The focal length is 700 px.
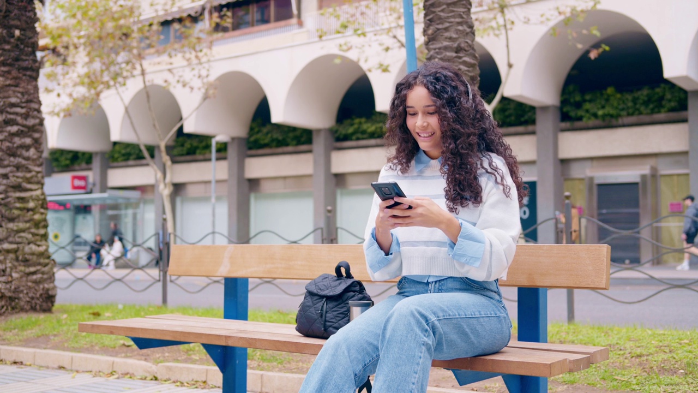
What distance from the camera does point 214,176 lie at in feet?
93.4

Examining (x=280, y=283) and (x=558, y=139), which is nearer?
(x=280, y=283)

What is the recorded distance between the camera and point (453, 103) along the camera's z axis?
305 centimetres

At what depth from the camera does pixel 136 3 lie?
67.2 ft

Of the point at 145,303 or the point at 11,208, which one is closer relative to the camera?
the point at 11,208

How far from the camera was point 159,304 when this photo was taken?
11273mm

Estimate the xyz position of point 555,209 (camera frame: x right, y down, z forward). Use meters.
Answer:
(6.17, 0.40, 20.91)

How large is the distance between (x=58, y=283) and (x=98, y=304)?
12.1 m

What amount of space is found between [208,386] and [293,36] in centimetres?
2134

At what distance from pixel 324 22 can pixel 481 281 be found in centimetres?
2306

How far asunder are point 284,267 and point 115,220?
28736mm

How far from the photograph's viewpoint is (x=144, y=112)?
29047 millimetres

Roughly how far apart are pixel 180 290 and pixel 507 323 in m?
14.2

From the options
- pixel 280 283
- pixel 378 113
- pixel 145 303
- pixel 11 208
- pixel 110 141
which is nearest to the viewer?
pixel 11 208

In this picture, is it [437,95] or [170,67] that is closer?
[437,95]

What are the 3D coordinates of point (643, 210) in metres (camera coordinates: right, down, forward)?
(8.52, 0.42, 20.23)

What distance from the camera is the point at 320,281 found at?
329cm

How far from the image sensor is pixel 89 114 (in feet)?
100.0

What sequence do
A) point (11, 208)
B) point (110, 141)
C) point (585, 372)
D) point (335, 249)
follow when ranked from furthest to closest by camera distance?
point (110, 141) > point (11, 208) > point (585, 372) > point (335, 249)

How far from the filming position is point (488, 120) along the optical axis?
3.13 metres

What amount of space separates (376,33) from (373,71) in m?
1.51

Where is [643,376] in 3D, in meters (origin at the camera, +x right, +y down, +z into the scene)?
(1.90, 1.16, 4.52)

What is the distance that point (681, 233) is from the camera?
63.8 ft
